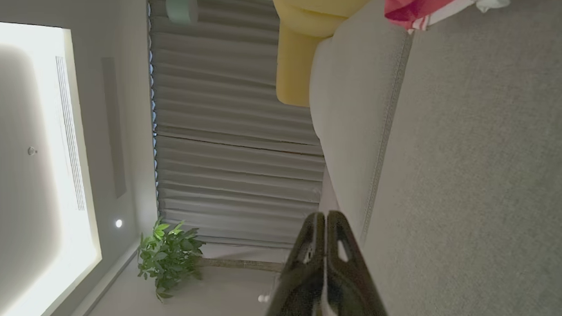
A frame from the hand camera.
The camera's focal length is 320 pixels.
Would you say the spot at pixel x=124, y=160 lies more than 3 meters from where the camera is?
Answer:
Yes.
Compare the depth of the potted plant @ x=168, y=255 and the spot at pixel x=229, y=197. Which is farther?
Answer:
spot at pixel x=229, y=197
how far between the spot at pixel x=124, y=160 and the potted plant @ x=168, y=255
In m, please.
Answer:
1.29
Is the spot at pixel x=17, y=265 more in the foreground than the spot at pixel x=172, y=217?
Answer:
Yes.
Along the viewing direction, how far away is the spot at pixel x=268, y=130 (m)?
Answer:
3.87
